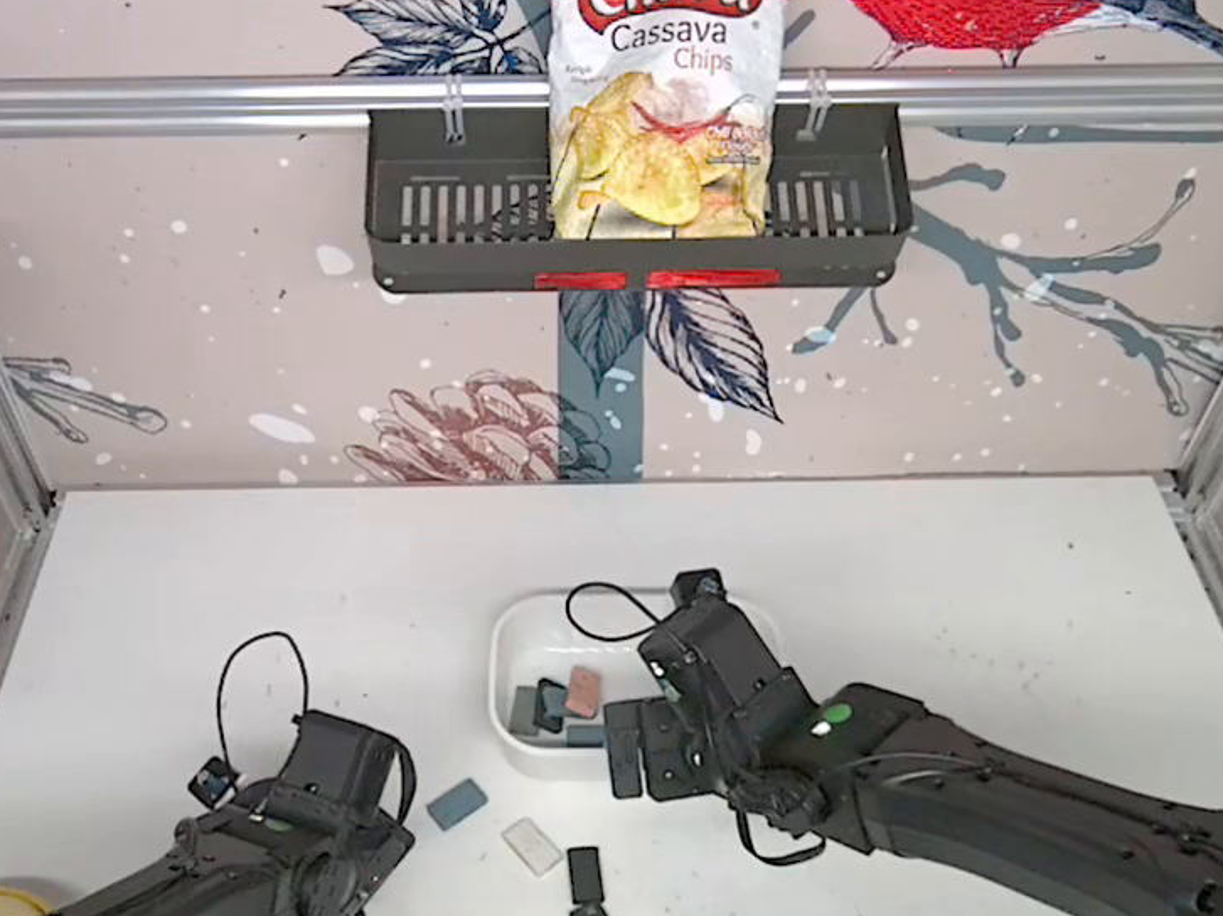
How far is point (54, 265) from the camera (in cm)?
109.2
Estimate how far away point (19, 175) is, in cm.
101.5
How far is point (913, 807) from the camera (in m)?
0.59
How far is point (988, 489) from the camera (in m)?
1.26
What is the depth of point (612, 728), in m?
0.82
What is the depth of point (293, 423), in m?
1.23
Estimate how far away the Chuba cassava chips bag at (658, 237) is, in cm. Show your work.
Edges: (558, 236), (758, 238)
Actual size ~ 14.7 cm
Size in pixels = sqrt((758 - 558)**2 + (238 - 236)**2) = 200 px
Focal length ~ 1220 px
Distance = focal length * actual size / size in pixels = 1220 * 14.7 / 200 = 89.7 cm
